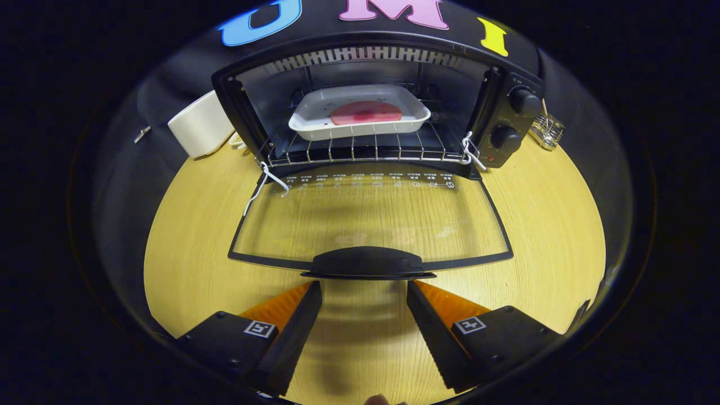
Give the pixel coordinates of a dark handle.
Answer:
[369, 262]

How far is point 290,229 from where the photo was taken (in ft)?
0.639

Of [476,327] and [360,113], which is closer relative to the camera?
[476,327]

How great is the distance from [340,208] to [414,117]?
14.2cm

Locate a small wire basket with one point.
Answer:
(547,131)

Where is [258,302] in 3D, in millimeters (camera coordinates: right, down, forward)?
(-115, 115, 150)

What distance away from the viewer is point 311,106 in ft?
0.642

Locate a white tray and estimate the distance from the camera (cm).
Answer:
(360, 112), 17.5 cm

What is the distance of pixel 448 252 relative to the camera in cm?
17.6

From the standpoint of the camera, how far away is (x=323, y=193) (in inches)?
8.59

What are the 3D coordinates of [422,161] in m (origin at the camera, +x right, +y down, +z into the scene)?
(0.060, -0.058, 0.182)

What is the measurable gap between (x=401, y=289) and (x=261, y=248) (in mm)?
158

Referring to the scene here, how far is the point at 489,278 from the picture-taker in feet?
0.507

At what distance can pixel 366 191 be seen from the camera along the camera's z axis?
0.218m

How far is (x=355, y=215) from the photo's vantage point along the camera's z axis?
20.2cm

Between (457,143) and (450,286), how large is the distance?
0.594 feet

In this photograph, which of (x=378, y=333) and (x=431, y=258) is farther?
(x=431, y=258)

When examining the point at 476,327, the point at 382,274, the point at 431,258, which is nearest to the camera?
the point at 476,327

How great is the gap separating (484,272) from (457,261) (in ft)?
0.234

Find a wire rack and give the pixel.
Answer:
(365, 149)

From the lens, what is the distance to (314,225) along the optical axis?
197 mm
